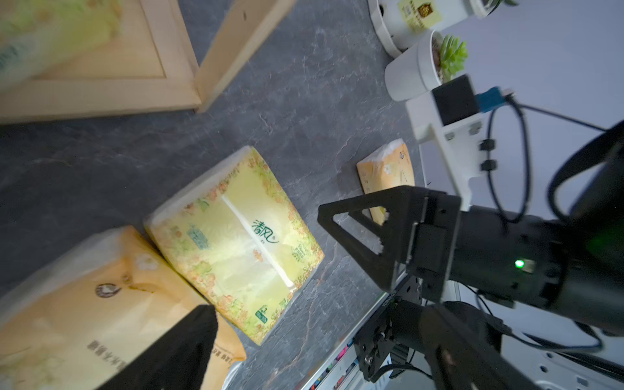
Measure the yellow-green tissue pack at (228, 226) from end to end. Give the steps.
Real size ≈ 12.6 cm
Endpoints: (193, 181), (288, 304)
Size in the image = sqrt((288 - 193)^2 + (304 - 181)^2) = 155 px
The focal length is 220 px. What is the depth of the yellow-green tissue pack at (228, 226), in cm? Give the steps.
Depth = focal length * real size / size in the image = 220 * 12.6 / 155 = 17.9 cm
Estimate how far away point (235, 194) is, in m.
0.173
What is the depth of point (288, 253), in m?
0.201
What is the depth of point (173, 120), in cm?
18.5
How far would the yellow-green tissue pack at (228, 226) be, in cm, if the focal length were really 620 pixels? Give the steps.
Depth = focal length * real size / size in the image = 620 * 12.6 / 155 = 50.4 cm
